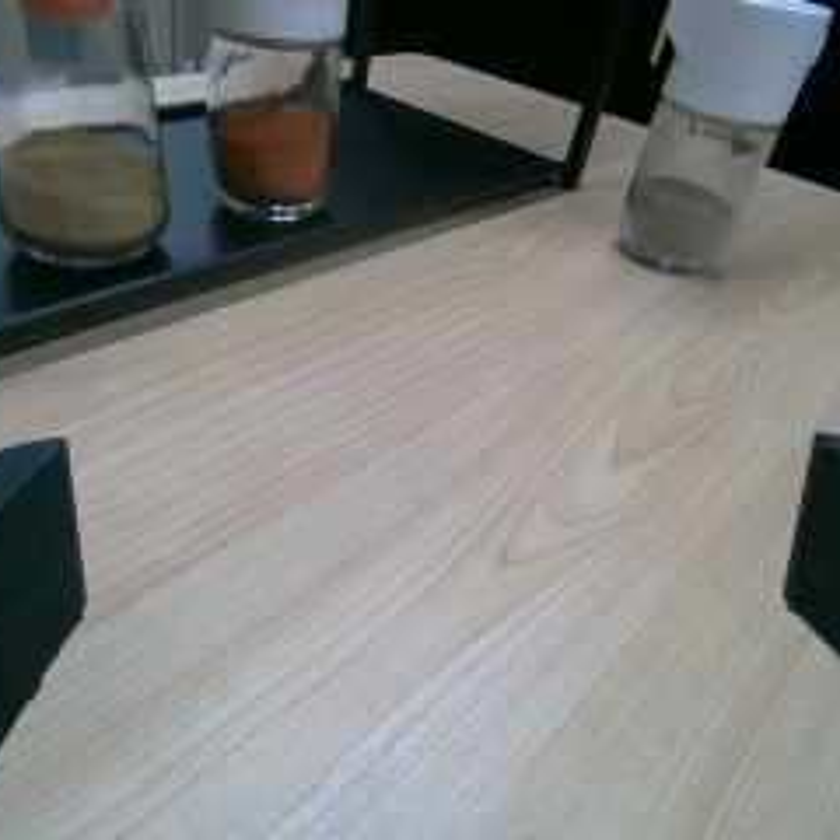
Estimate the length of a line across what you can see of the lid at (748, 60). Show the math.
Physical span ≈ 5.8 cm
Edges: (678, 57), (811, 64)
Span in pixels = √((811 − 678)² + (64 − 57)²) = 133 px
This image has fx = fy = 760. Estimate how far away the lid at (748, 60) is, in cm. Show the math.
Depth = focal length × physical span ÷ span in pixels = 760 × 5.8 ÷ 133 = 33.1 cm
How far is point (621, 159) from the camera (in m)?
0.58
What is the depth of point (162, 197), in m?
0.31
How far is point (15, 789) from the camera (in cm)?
14.9
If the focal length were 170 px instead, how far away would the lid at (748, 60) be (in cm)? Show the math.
Depth = focal length × physical span ÷ span in pixels = 170 × 5.8 ÷ 133 = 7.4 cm
